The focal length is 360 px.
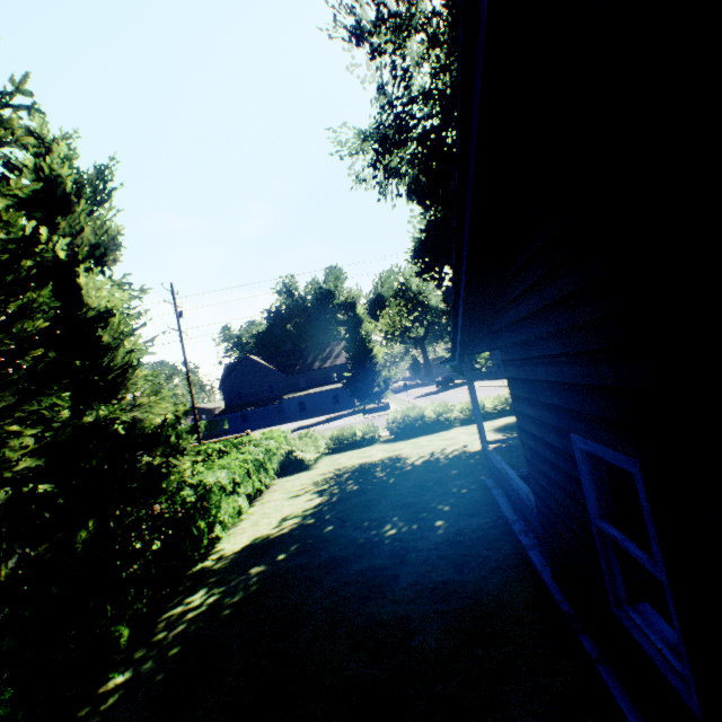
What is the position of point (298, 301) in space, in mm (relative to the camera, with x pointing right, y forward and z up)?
(-12758, 73562, 12069)

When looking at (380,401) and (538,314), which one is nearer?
(538,314)

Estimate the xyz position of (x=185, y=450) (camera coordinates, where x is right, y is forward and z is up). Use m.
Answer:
(-4.69, 9.65, -2.40)

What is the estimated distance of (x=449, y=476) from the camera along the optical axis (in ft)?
37.6

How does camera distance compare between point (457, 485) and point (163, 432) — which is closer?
point (163, 432)

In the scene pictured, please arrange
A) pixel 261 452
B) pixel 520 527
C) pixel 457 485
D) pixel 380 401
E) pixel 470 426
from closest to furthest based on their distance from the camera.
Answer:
pixel 520 527 < pixel 457 485 < pixel 261 452 < pixel 470 426 < pixel 380 401

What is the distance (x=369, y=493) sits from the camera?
11.5 meters

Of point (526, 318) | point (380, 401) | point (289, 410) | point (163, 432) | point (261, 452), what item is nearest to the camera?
point (526, 318)

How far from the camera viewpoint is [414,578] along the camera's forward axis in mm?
6273

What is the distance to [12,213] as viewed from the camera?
6637 mm

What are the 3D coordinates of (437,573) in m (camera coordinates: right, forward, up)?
(1.32, 6.27, -3.69)

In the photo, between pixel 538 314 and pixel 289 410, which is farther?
pixel 289 410

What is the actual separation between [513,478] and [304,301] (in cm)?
6734

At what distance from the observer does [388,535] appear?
8.17m

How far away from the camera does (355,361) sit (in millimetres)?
47094

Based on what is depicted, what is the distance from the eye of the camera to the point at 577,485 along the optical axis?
3.44 m

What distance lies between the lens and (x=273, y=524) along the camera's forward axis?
34.5ft

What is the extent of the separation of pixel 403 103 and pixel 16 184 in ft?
49.5

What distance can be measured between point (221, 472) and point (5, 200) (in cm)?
825

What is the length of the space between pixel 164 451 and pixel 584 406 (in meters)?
10.1

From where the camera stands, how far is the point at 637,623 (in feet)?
9.47

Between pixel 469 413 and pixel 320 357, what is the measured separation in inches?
1625

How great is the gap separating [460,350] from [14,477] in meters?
7.26
